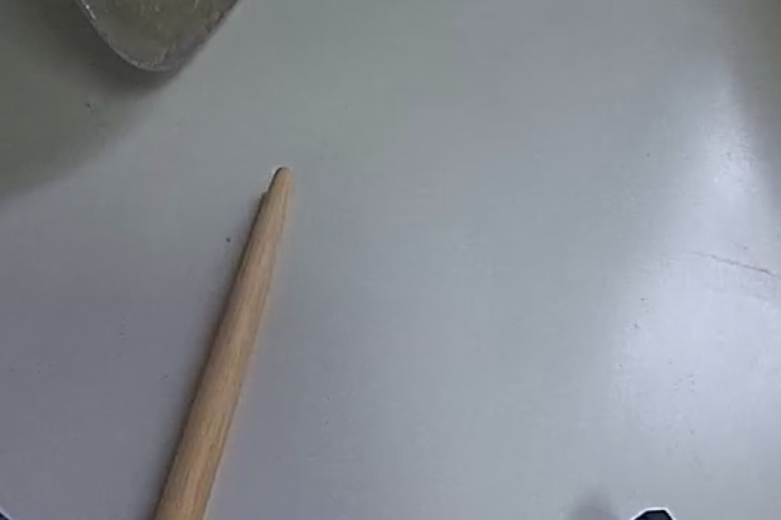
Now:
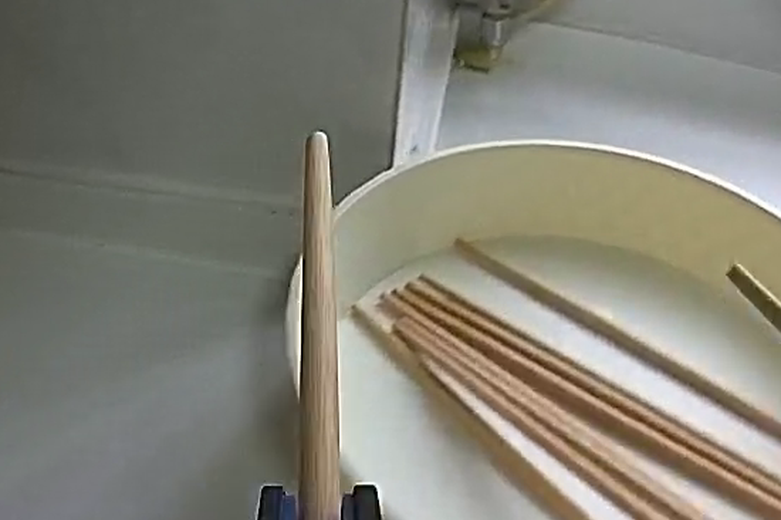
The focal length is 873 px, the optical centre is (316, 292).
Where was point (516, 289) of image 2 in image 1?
out of view
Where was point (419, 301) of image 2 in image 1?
out of view
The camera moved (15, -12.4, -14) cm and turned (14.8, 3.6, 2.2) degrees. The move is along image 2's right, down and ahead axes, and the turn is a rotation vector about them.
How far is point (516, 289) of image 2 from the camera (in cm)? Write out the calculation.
Same point in image 1: out of view, so can't triangulate
Estimated depth ≈ 43.4 cm
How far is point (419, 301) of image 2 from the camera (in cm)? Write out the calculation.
Same point in image 1: out of view, so can't triangulate
Estimated depth ≈ 42.0 cm
